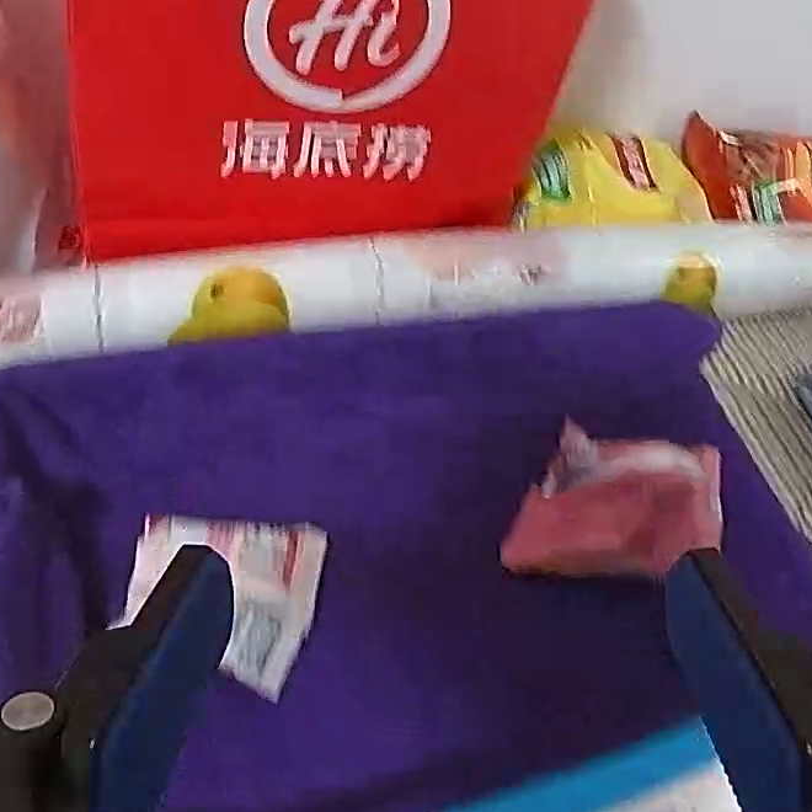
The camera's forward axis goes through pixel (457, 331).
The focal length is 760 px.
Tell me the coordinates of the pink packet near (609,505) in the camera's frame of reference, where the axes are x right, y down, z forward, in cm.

(6.6, 5.9, 30.3)

